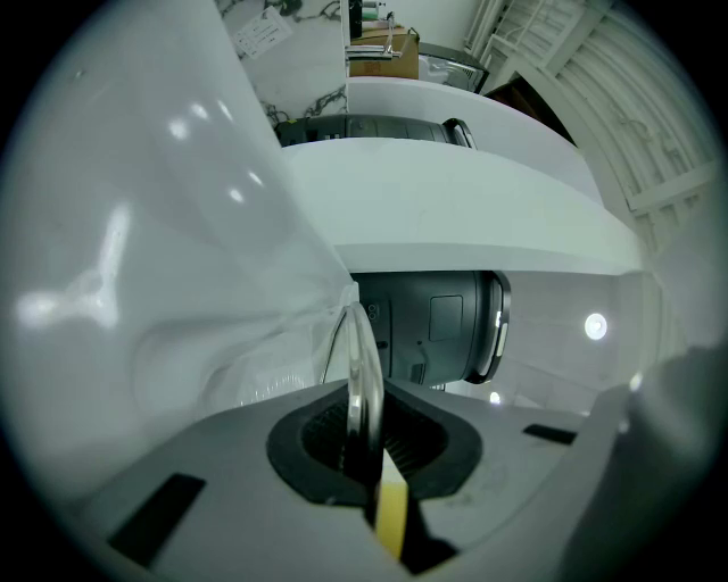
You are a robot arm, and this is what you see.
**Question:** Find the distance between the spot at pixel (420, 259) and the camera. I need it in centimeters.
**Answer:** About 34.5 cm

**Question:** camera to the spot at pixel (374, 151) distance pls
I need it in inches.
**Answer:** About 9.9 in

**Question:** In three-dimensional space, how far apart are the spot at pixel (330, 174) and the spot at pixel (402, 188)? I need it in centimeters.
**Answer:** About 11.9 cm

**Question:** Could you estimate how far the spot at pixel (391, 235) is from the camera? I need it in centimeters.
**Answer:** About 24.1 cm

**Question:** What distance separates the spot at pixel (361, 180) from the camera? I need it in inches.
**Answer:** About 9.8 in

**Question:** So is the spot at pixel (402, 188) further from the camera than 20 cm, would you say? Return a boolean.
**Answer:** True

